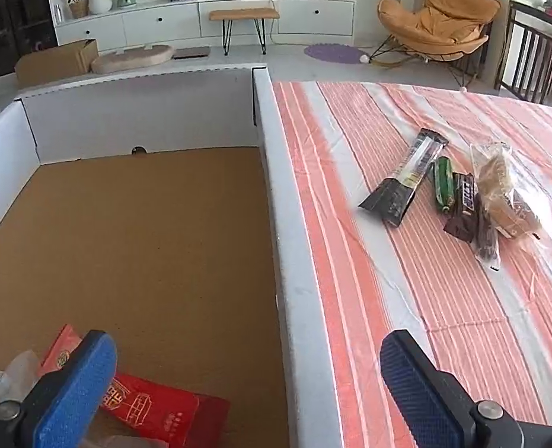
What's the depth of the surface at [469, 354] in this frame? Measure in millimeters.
234 mm
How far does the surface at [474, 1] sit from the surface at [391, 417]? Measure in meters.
2.717 m
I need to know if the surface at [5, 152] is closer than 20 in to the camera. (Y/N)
Y
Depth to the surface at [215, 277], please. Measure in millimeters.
281 mm
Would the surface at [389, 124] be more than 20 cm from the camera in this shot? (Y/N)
Y
